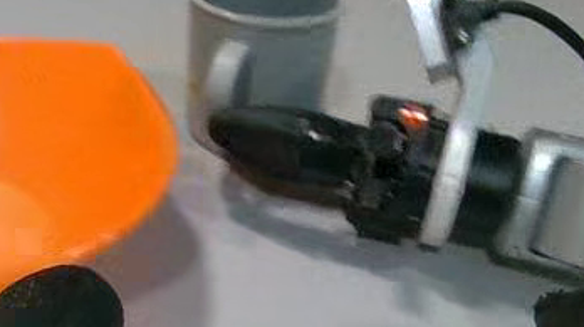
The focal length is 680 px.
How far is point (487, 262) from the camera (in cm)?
31.7
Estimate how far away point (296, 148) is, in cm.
30.0
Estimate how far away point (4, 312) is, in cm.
7.7
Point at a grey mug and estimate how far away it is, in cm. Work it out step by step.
Pixel: (262, 24)
Opposite edges: (190, 58), (329, 62)
Span in pixels = √((329 - 190)² + (62 - 58)²) = 139 px
Real span ≈ 7.2 cm
Distance from the camera = focal length · real span / span in pixels = 680 · 7.2 / 139 = 35.2 cm
